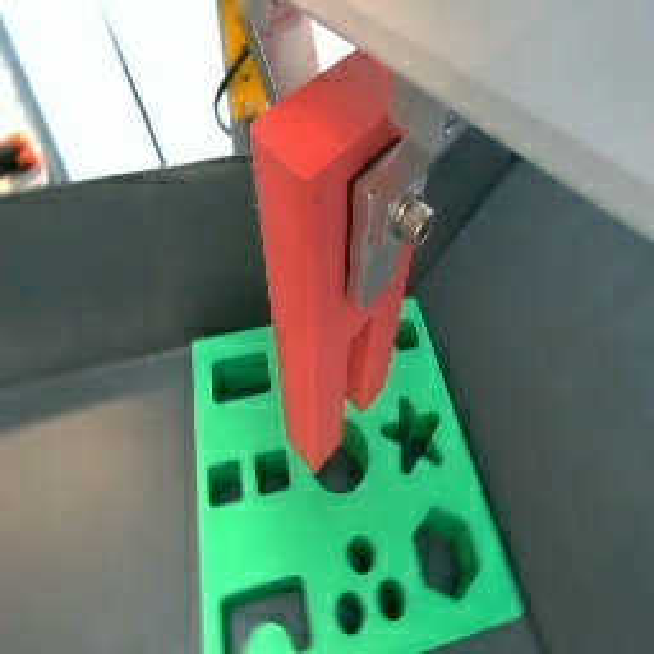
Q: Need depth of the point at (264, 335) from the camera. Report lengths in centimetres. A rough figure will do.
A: 39 centimeters.
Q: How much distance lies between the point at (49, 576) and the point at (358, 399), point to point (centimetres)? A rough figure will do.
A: 29 centimeters.
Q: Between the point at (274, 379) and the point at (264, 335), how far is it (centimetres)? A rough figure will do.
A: 4 centimeters.
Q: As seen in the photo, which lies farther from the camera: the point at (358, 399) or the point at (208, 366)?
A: The point at (208, 366).
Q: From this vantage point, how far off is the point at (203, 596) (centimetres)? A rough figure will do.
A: 29 centimeters.
